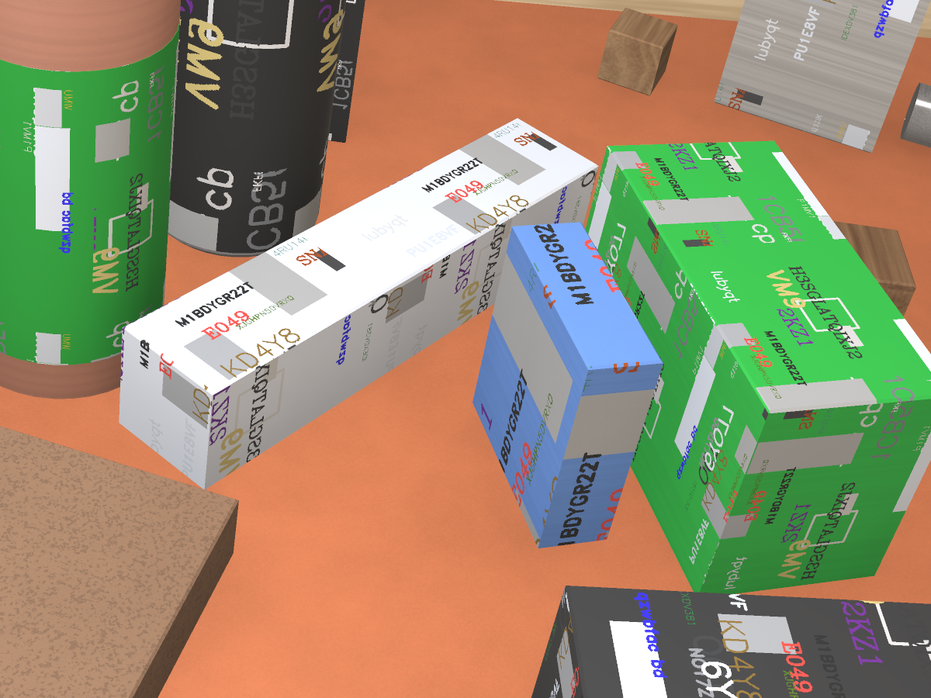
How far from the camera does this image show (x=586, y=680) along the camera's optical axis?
40.4cm

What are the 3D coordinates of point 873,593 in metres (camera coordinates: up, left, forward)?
(-0.079, -0.132, 0.527)

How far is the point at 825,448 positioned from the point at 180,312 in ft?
0.66

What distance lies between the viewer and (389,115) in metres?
0.70

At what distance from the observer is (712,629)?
42.4 cm

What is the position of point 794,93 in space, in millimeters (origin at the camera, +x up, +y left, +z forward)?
(115, -148, 732)

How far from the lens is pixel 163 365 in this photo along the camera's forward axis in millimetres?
497

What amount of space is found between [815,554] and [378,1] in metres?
0.38

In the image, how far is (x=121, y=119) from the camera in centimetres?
47.3

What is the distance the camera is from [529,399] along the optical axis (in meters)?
0.51

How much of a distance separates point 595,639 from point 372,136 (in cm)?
32.1

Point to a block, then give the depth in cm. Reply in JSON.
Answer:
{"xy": [637, 51], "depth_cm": 73.3}

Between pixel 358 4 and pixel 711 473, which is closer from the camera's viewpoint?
pixel 711 473

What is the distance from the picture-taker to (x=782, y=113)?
2.427ft

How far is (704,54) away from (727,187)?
0.25m

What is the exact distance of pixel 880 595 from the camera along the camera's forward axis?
52.7cm

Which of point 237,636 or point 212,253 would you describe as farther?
point 212,253

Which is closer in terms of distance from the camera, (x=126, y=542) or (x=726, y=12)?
(x=126, y=542)
